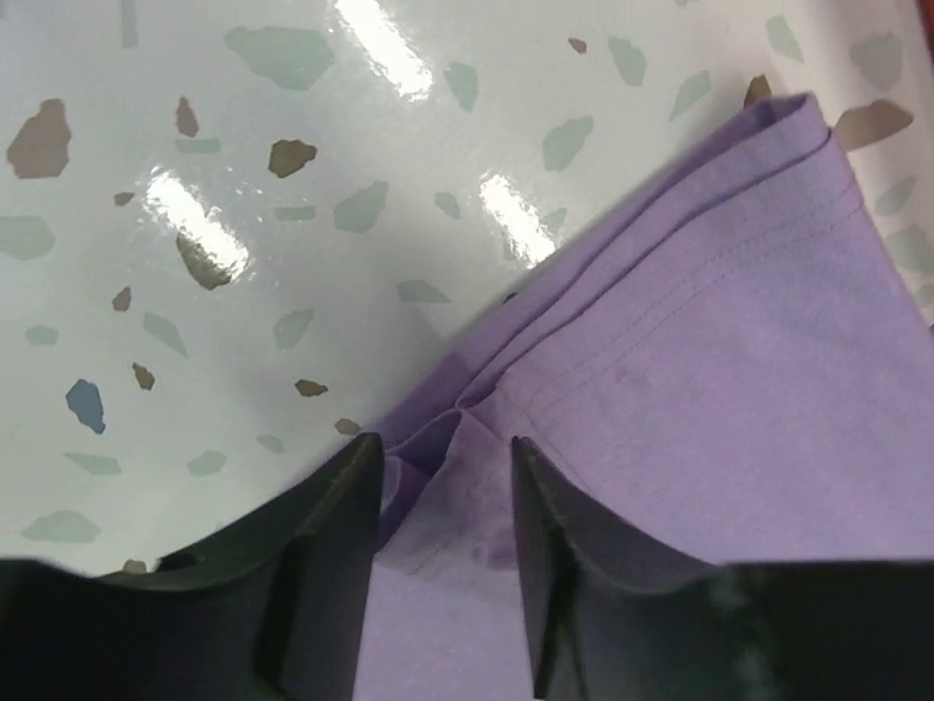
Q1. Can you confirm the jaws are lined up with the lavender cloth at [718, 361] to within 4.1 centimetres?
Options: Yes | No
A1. No

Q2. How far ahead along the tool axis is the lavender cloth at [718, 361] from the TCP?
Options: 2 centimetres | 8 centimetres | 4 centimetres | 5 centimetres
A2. 4 centimetres

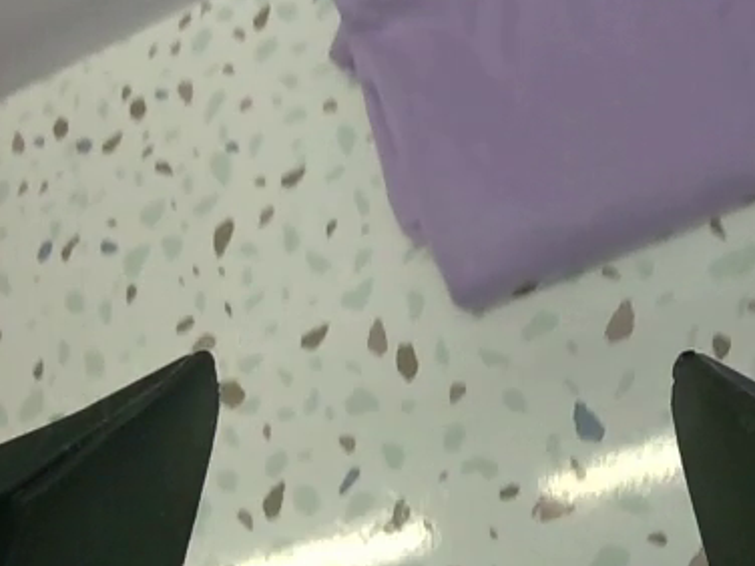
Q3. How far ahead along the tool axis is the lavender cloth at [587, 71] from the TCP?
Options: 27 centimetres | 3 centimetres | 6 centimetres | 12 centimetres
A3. 27 centimetres

